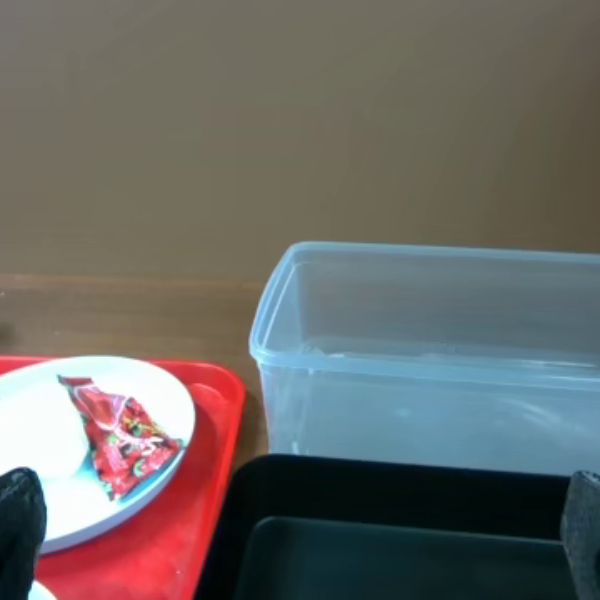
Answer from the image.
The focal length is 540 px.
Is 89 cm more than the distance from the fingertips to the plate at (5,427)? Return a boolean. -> true
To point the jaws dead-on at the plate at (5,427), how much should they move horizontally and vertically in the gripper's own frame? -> 21.4 cm left / 17.2 cm down
